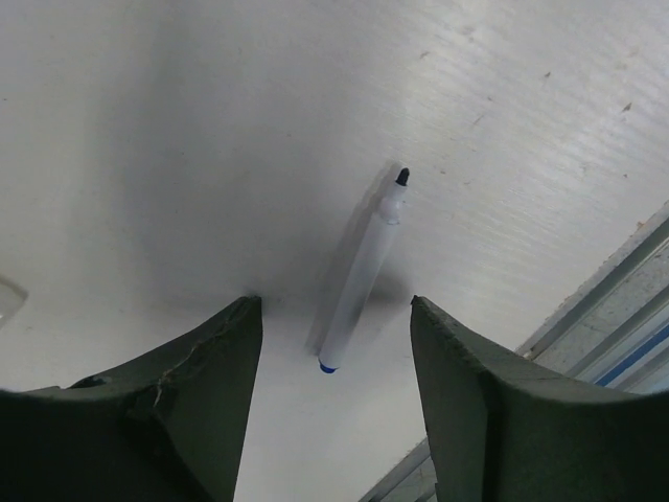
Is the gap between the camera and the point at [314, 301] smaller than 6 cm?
nope

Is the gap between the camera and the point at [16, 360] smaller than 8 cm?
nope

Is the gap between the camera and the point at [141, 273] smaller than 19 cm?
yep

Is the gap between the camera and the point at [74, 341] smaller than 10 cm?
nope

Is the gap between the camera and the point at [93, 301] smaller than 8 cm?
nope

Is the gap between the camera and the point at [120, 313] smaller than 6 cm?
nope

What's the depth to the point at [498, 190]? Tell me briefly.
Depth: 13.2 cm.

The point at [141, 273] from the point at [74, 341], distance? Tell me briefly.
Around 4.5 cm.

